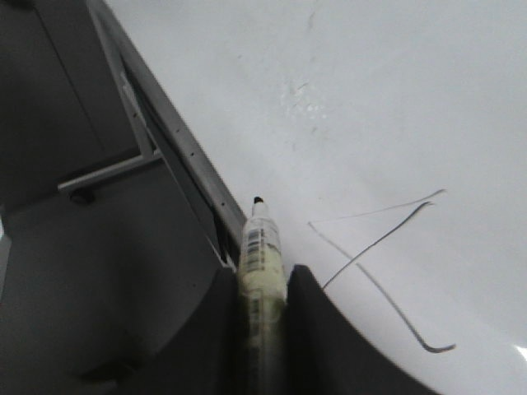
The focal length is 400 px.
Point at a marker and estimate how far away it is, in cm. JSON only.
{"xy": [262, 285], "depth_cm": 10.4}
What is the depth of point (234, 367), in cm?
8.8
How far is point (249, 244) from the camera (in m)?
0.12
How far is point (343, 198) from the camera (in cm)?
28.5
